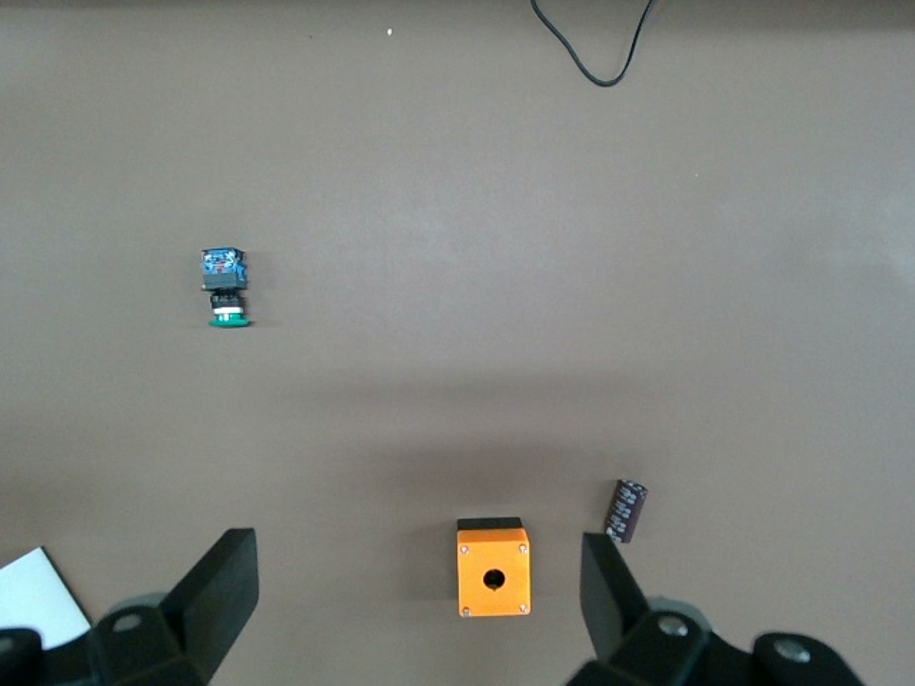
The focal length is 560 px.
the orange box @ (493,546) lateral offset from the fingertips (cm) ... right: 4.7
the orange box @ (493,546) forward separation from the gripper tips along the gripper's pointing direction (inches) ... 14.6
